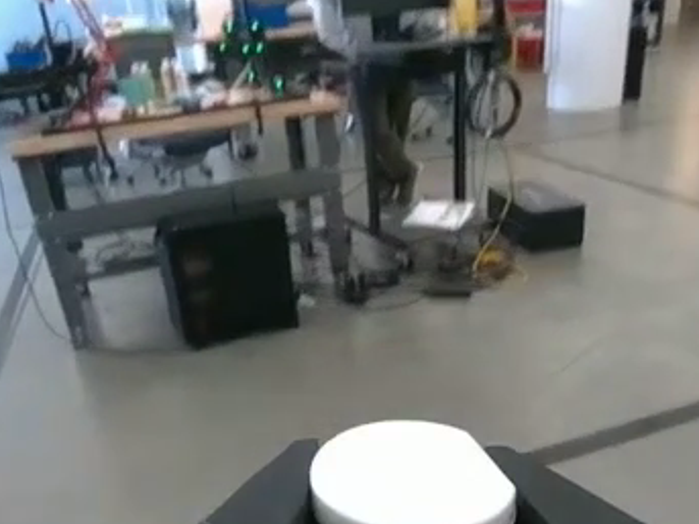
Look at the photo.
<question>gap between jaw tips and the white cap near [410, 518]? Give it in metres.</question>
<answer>0.028 meters</answer>
